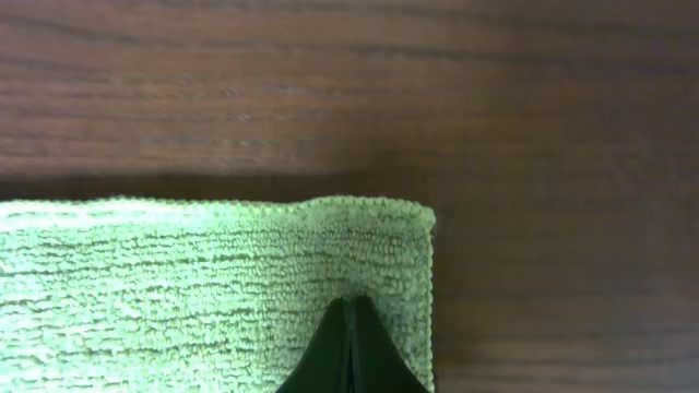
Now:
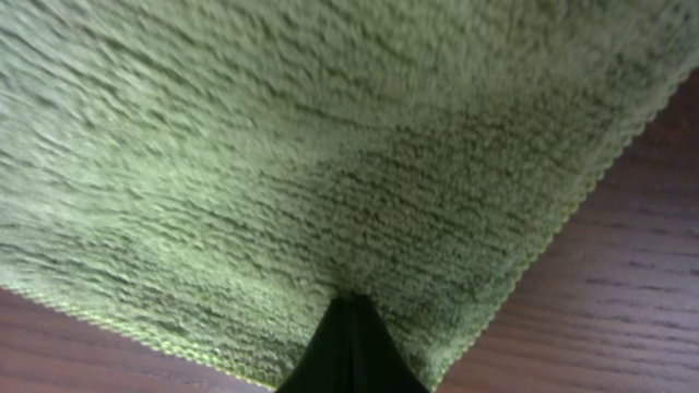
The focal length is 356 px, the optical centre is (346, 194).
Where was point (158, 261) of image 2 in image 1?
out of view
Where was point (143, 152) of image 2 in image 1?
out of view
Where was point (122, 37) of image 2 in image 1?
out of view
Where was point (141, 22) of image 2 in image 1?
out of view
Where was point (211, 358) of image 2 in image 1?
out of view
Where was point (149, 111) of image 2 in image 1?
out of view
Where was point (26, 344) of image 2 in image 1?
out of view
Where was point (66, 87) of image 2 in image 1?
out of view
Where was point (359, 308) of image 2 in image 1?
on the gripper
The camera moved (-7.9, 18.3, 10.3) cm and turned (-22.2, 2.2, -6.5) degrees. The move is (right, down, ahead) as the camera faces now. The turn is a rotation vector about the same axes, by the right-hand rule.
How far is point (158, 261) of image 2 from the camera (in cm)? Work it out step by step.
Match in image 1: out of view, so can't triangulate
Depth by eye ≈ 8.3 cm
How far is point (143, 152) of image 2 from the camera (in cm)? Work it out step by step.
Match in image 1: out of view, so can't triangulate
Depth by eye ≈ 7.3 cm
